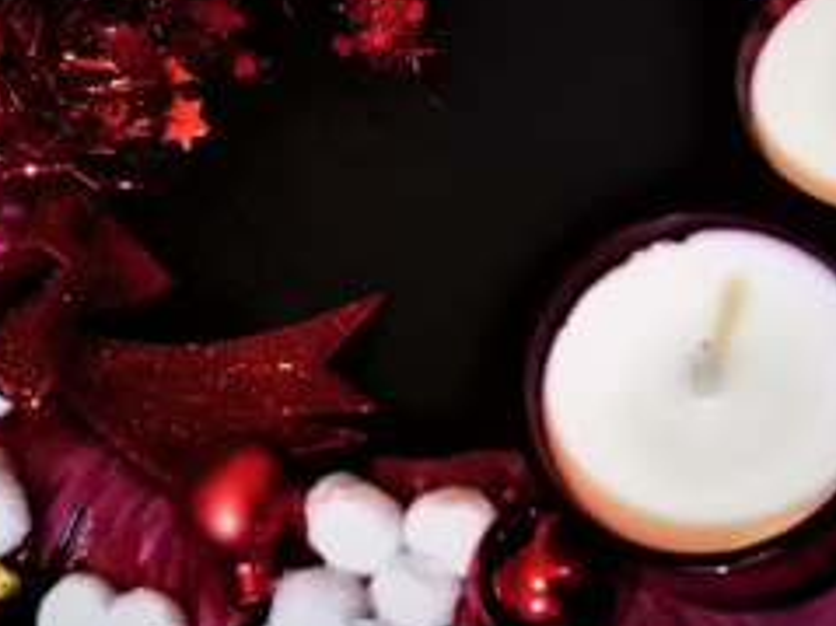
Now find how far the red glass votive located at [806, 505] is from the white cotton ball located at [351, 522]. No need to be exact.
93 mm
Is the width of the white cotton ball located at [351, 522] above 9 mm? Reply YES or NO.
YES
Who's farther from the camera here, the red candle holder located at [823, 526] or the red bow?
The red bow
